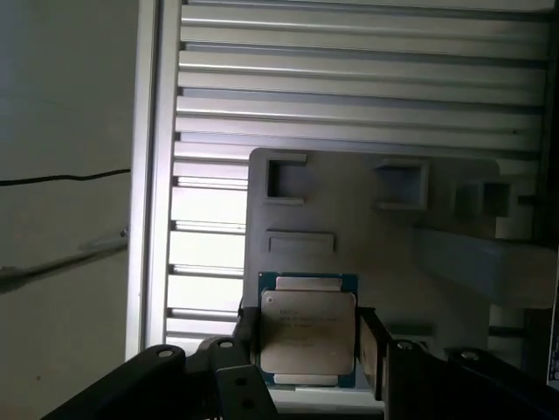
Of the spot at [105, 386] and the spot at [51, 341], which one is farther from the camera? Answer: The spot at [51, 341].
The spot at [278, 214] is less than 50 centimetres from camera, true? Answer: Yes.
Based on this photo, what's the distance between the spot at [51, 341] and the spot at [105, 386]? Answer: 138.9 centimetres.
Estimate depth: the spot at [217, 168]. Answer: 30.7 centimetres.
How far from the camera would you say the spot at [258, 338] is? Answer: 15.5 centimetres.
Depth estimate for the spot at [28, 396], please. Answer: 120.6 centimetres.
